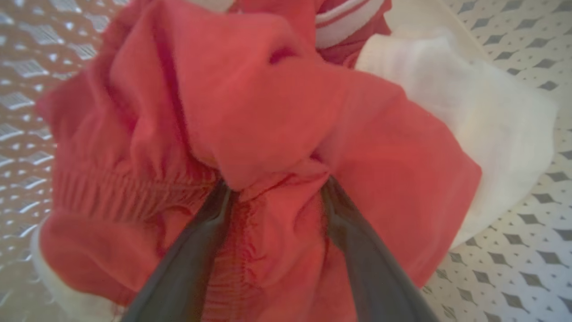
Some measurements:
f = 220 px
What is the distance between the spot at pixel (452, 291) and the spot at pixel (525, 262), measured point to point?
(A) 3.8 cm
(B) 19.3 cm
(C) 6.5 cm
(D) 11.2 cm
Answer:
A
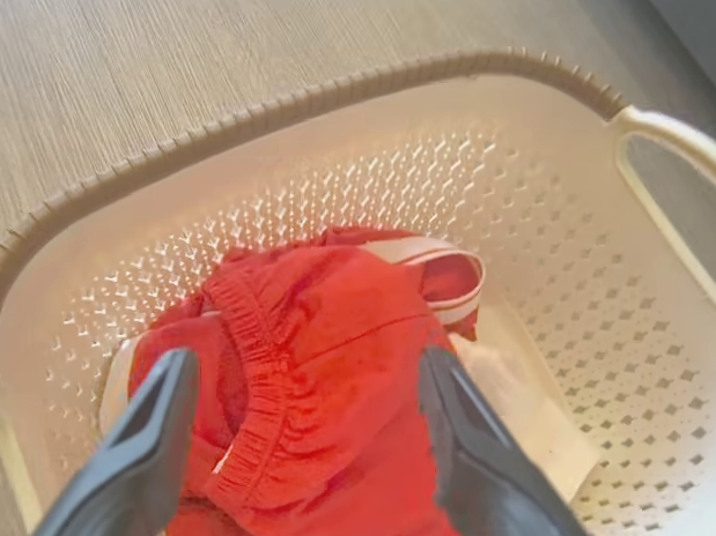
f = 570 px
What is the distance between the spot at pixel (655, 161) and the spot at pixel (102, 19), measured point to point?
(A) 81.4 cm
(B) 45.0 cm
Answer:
B
